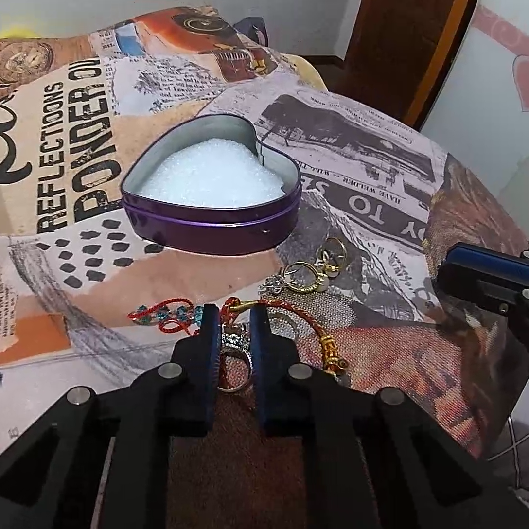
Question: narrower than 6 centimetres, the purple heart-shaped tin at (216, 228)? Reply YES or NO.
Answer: NO

